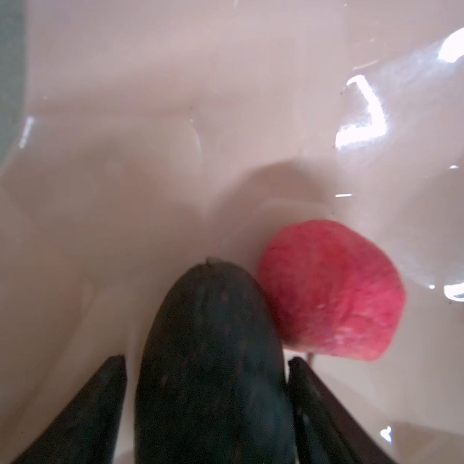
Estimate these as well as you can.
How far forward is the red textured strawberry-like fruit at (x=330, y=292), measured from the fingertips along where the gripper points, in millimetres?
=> 7 mm.
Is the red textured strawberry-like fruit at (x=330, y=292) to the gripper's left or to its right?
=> Right.
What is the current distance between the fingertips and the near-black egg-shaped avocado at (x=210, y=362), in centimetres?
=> 2.4 cm.
